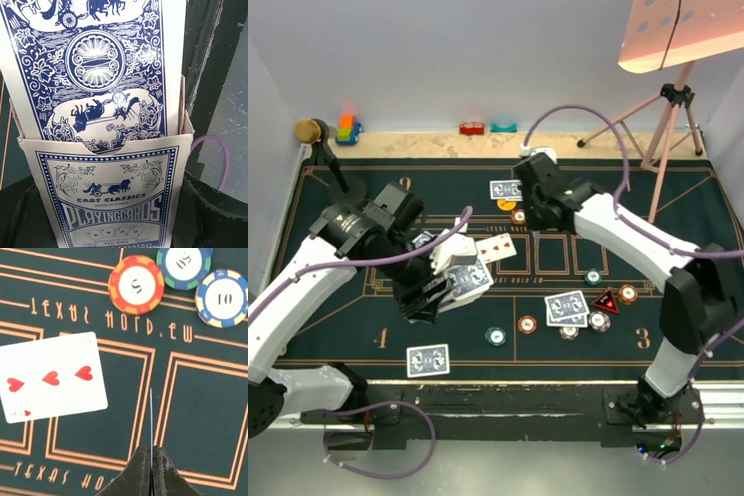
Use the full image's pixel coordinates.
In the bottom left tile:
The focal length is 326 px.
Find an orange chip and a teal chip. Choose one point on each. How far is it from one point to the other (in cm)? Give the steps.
Orange chip: at (136, 284), depth ≈ 23.8 cm
Teal chip: at (185, 259), depth ≈ 23.8 cm
Gap in the image plane ≈ 4.1 cm
Depth gap = 23.8 - 23.8 = 0.0 cm
Straight-line distance = sqrt(gap in the image plane^2 + depth gap^2) = sqrt(4.1^2 + 0.0^2) = 4.1 cm
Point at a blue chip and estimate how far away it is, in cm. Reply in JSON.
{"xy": [223, 298], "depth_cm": 23.7}
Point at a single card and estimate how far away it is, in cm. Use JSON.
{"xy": [151, 418], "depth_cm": 27.4}
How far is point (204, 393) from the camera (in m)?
0.271
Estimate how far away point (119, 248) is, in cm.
24.8
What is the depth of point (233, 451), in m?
0.281
